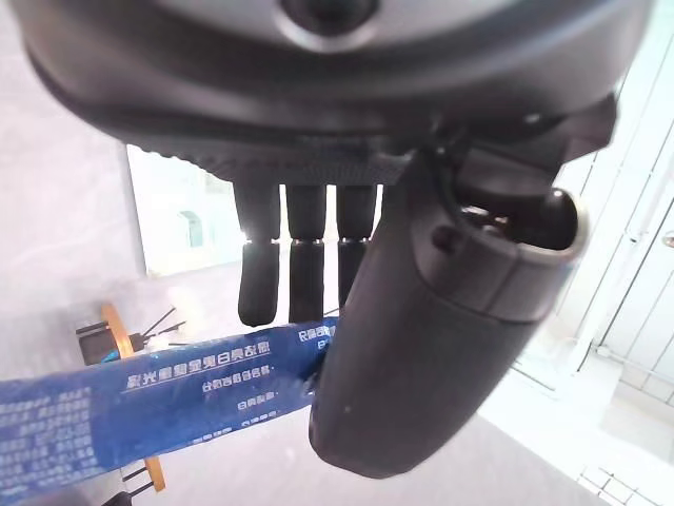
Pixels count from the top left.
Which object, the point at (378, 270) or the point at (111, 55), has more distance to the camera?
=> The point at (378, 270).
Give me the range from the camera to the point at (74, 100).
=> 5.3 centimeters.
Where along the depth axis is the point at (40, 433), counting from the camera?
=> 9.1 centimeters.
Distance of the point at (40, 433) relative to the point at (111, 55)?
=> 10.6 centimeters.
